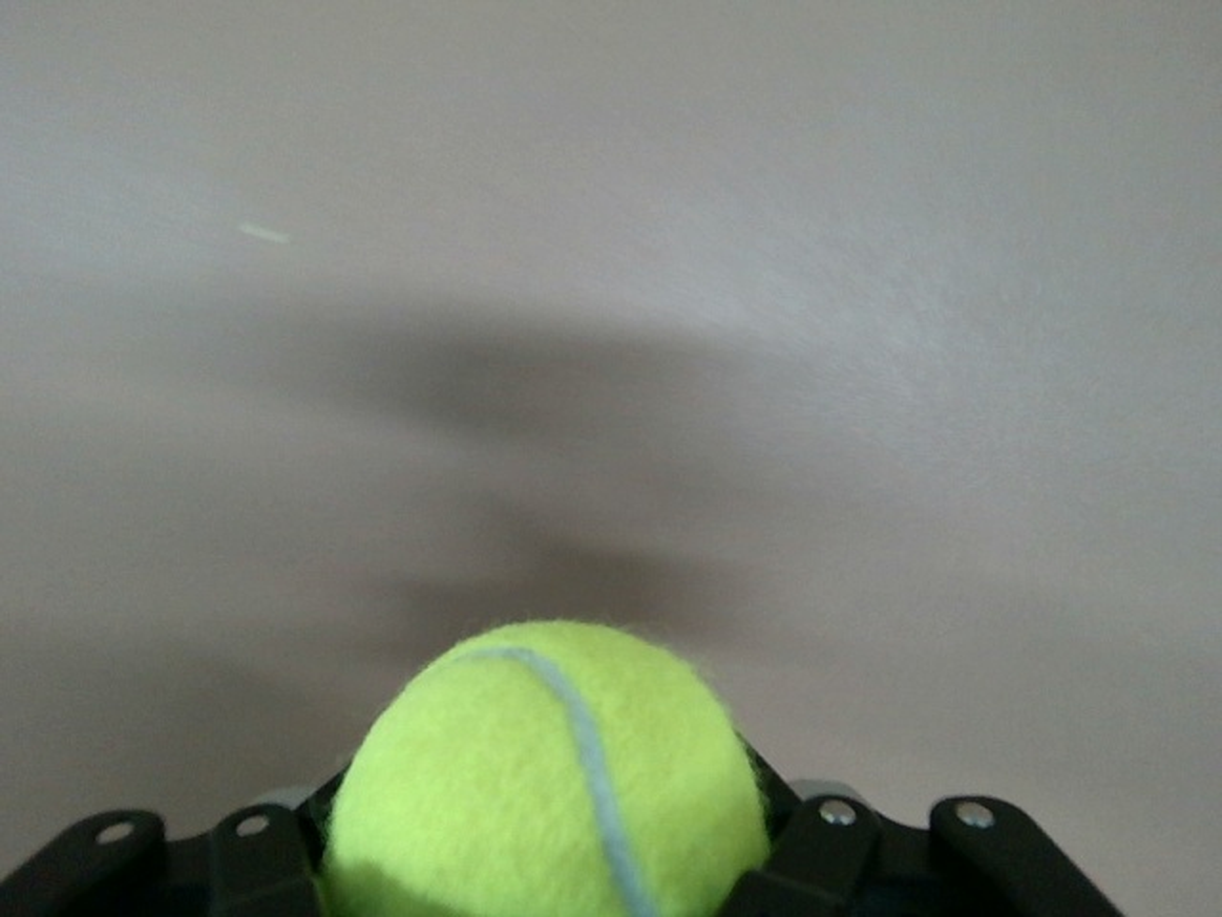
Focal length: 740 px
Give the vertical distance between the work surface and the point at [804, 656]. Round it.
0 inches
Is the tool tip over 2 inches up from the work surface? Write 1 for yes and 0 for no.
1
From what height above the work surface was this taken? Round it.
10 inches
